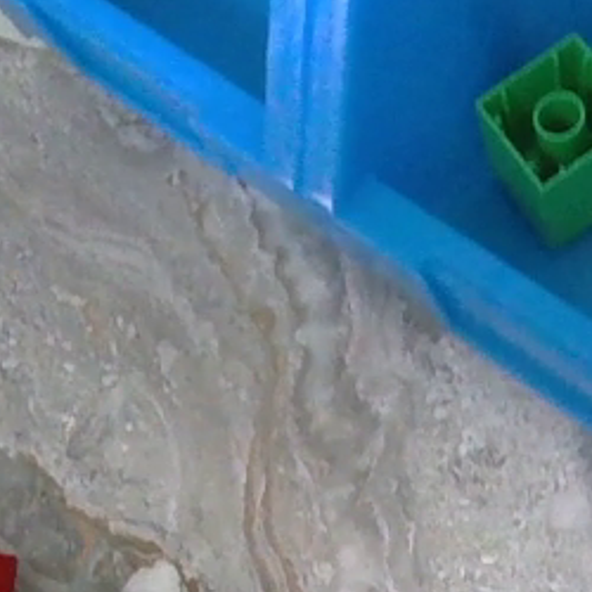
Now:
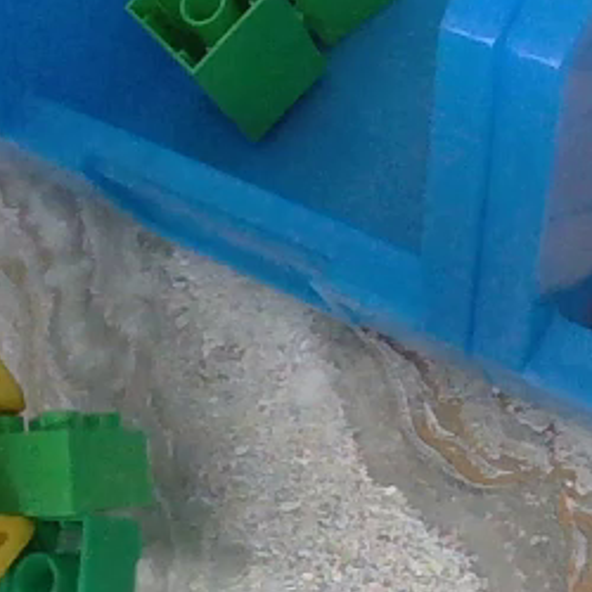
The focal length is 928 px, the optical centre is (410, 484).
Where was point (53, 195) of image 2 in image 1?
[316, 250]
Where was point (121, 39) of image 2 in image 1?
[456, 129]
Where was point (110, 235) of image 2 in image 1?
[372, 305]
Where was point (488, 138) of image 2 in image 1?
out of view
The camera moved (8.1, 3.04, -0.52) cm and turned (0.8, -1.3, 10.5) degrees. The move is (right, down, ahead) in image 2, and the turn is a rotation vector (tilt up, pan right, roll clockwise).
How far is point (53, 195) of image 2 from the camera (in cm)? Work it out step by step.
In image 1: (316, 250)
Lens distortion: small
Without the rotation = (316, 250) rotated by (-0.8, 1.3, -10.5) degrees = (298, 283)
Parallax in x = 298 - 53 = 245 px
Pixels from centre = 298 - 410 = -112 px
Depth = (focal length * move right - pixels from centre * move ahead) / parallax = (928 * 8.1 - (-112) * (-0.52)) / 245 = (7516.8 - 58.24) / 245 = 7458.56 / 245 = 30.4 cm
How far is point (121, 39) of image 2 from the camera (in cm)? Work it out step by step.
In image 1: (456, 129)
Lens distortion: small
Without the rotation = (456, 129) rotated by (-0.8, 1.3, -10.5) degrees = (413, 139)
Parallax in x = 413 - 121 = 292 px
Pixels from centre = 413 - 410 = 3 px
Depth = (focal length * move right - pixels from centre * move ahead) / parallax = (928 * 8.1 - 3 * (-0.52)) / 292 = (7516.8 - (-1.56)) / 292 = 7518.36 / 292 = 25.7 cm
